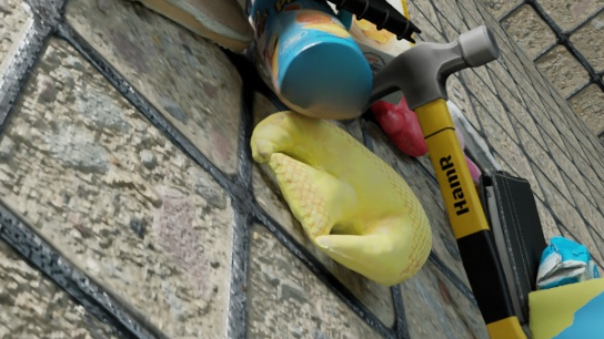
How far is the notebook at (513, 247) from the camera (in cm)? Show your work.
Edge pixels: (484, 175), (527, 322)
Actual span ≈ 17.4 cm
Span in pixels = √((527 - 484)² + (322 - 175)²) = 153 px
Focal length ≈ 1020 px
Distance = focal length · actual span / span in pixels = 1020 · 17.4 / 153 = 116.0 cm
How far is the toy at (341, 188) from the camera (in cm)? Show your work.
Edge pixels: (263, 118), (417, 272)
Actual span ≈ 17.0 cm
Span in pixels = √((417 - 263)² + (272 - 118)²) = 218 px
Distance = focal length · actual span / span in pixels = 1020 · 17.0 / 218 = 79.5 cm
